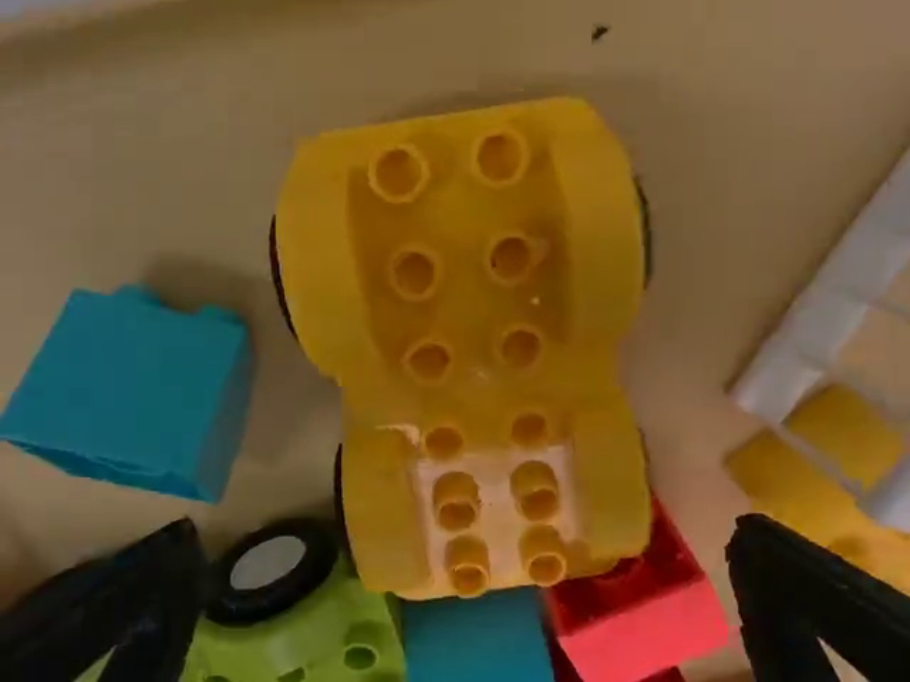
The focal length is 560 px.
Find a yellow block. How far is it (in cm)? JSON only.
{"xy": [462, 249], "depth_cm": 9.0}
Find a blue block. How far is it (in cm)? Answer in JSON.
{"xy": [131, 397], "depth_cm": 9.8}
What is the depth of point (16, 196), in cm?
10.7
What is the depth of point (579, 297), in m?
0.089
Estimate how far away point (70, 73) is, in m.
0.099
